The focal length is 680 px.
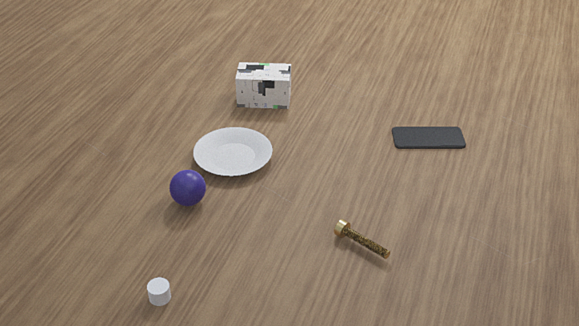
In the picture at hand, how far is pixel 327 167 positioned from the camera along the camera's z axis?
1341 millimetres

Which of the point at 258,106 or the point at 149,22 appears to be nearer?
the point at 258,106

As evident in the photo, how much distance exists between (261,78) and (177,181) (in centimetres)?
35.4

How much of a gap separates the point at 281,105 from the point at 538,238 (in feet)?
1.966

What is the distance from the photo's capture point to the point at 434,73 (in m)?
1.619

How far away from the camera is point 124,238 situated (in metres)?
1.185

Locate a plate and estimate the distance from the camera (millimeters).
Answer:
[233,151], 1373 millimeters

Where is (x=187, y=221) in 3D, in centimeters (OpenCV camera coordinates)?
(-18.4, 10.5, 121.9)

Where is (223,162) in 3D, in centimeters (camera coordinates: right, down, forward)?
(-13.1, -0.2, 134.7)

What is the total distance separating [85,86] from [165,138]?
0.297 metres

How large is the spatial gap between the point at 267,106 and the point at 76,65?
50.5cm

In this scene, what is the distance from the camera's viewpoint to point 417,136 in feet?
4.625

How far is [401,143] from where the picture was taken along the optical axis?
1390 millimetres

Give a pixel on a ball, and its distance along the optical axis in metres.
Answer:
[187, 187], 1.207 metres

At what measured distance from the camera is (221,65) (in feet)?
5.396

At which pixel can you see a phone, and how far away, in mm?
[428, 138], 1405 mm

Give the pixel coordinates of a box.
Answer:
(263, 85)

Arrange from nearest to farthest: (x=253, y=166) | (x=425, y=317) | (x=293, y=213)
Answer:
(x=425, y=317) < (x=293, y=213) < (x=253, y=166)

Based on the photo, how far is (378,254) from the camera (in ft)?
3.753

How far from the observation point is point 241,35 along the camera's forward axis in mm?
1760

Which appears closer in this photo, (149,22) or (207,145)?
(207,145)
